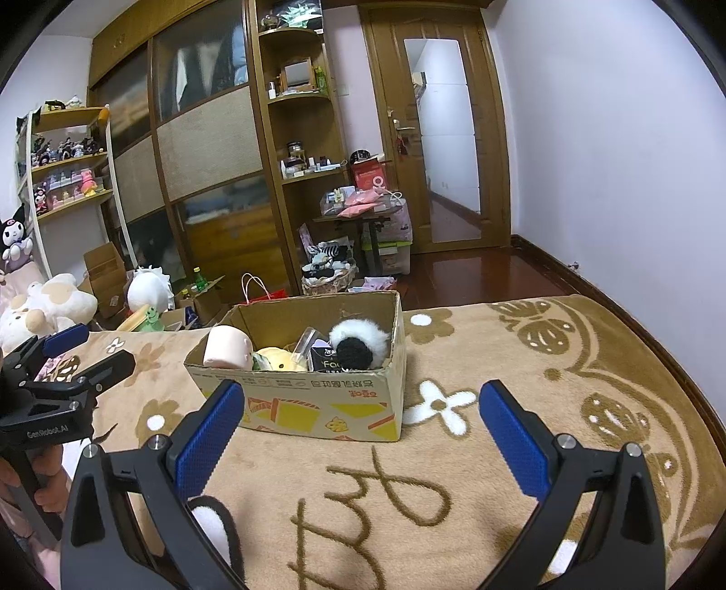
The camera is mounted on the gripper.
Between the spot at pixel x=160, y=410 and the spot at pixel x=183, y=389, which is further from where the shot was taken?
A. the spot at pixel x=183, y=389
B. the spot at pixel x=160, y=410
A. the spot at pixel x=183, y=389
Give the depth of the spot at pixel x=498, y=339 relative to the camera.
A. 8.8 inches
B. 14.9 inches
B. 14.9 inches
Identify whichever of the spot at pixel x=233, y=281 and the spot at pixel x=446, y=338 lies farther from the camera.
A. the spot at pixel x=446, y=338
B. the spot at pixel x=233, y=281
B. the spot at pixel x=233, y=281
